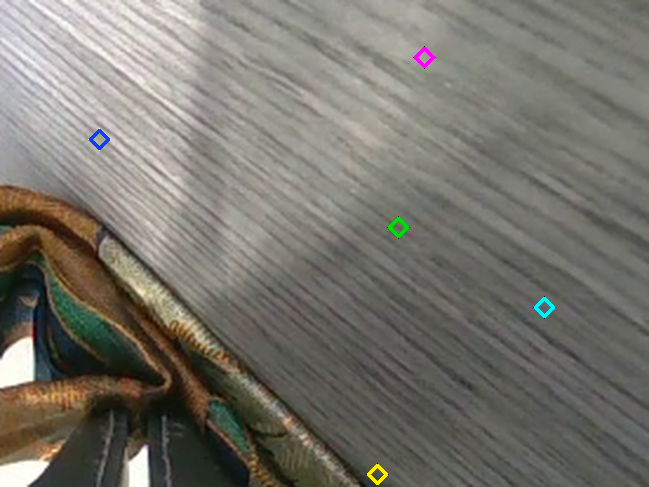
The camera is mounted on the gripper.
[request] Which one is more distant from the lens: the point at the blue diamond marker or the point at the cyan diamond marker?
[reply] point at the blue diamond marker
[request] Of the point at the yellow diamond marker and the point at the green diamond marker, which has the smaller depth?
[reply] point at the green diamond marker
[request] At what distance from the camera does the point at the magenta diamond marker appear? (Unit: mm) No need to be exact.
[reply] 81
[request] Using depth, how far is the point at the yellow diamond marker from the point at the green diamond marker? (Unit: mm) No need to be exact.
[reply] 41
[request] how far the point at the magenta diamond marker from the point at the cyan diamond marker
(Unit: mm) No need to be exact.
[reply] 24
